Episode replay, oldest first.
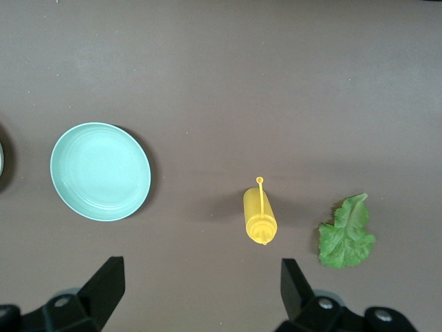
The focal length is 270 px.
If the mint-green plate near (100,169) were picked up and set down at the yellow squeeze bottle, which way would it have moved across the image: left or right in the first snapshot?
right

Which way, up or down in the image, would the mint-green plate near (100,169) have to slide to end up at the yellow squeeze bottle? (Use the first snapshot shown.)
down

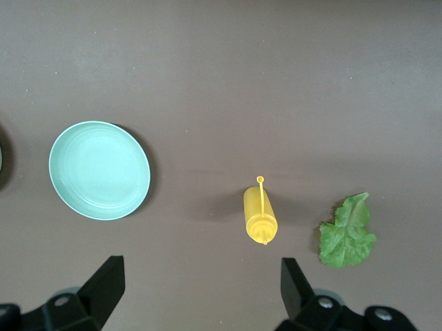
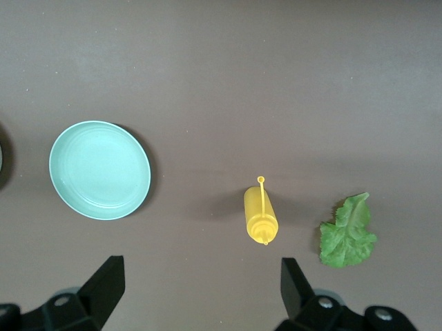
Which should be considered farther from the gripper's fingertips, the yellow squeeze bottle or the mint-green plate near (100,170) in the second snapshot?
the mint-green plate

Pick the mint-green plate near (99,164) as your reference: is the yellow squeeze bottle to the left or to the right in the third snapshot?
right

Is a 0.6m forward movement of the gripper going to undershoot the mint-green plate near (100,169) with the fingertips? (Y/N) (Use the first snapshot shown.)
N

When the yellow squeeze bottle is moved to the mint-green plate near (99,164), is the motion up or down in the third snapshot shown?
up

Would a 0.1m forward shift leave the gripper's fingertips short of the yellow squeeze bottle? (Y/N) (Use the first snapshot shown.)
Y

